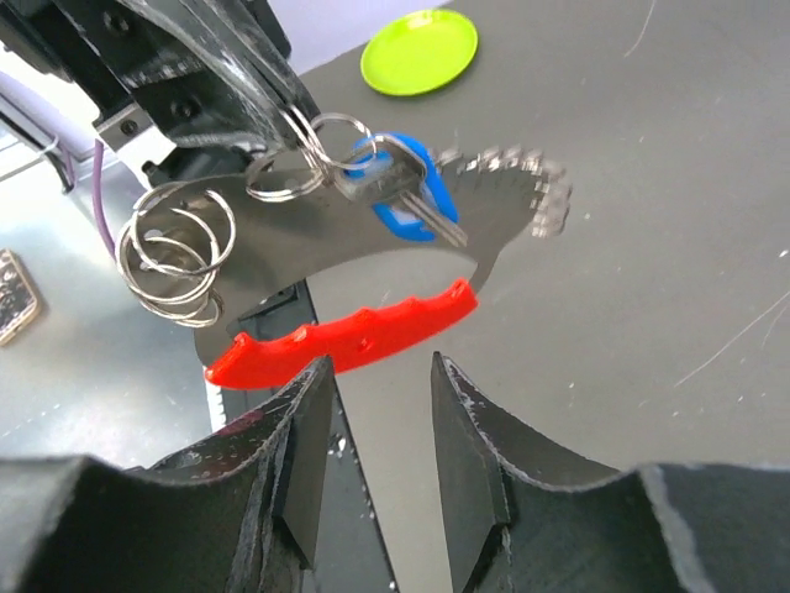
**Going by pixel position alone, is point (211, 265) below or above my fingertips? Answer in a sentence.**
In the picture, point (211, 265) is above the fingertips.

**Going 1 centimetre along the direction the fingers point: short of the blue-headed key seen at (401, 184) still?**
yes

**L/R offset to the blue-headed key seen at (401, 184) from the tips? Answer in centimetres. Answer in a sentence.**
In the left-right direction, the blue-headed key seen at (401, 184) is displaced from the claw by 0.6 centimetres to the right.

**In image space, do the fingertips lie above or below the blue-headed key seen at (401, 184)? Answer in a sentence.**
In the photo, the fingertips are below the blue-headed key seen at (401, 184).

